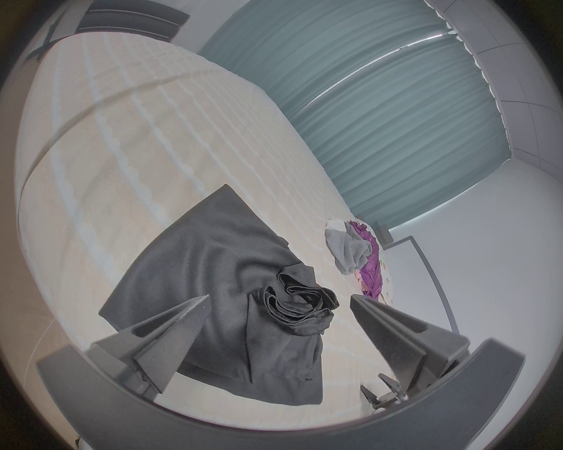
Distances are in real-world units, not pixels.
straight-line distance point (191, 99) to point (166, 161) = 0.236m
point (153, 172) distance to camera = 0.152m
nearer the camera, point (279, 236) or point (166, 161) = Point (166, 161)
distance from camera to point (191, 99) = 0.264m
